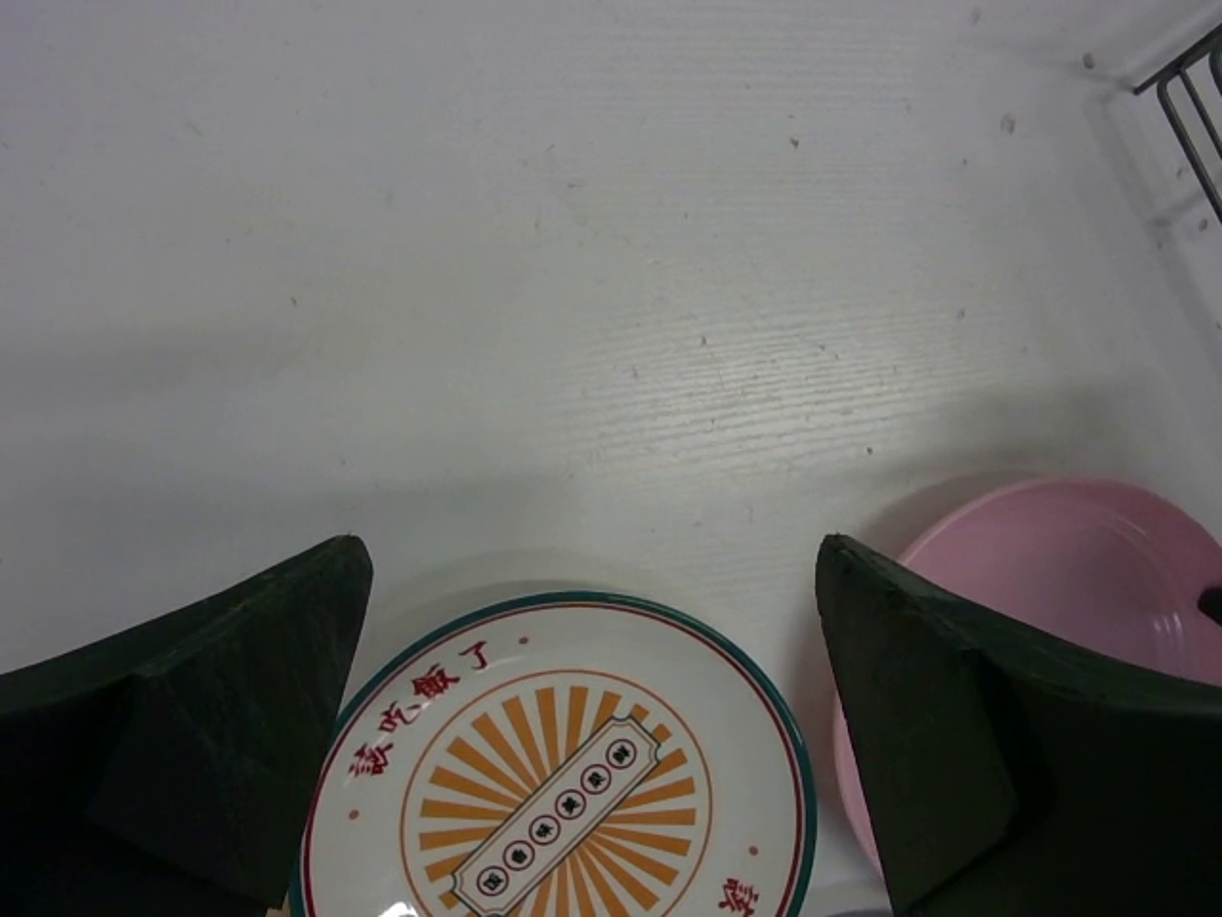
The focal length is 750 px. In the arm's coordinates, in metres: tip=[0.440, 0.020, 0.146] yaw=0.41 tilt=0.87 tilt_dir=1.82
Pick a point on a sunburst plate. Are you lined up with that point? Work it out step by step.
Sunburst plate: at (554, 765)
Going straight down, the gripper lands at: (536, 500)
Offset right in the image ≈ 0.006 m
Offset up in the image ≈ -0.104 m
Image right, in the arm's axes = (cos(yaw), sin(yaw)) = (cos(0.41), sin(0.41)) = (0.917, 0.399)
Image up, in the arm's axes = (-sin(yaw), cos(yaw)) = (-0.399, 0.917)
Move = offset right × image right + offset up × image up = 0.006 × (0.917, 0.399) + (-0.104) × (-0.399, 0.917) = (0.047, -0.093) m
New position = tip + move = (0.440, 0.020) + (0.047, -0.093) = (0.487, -0.073) m
Distance to move = √(0.047² + (-0.093)²) = 0.104 m
Lined up (within 0.02 m)? 0.104 ≥ 0.02, so no
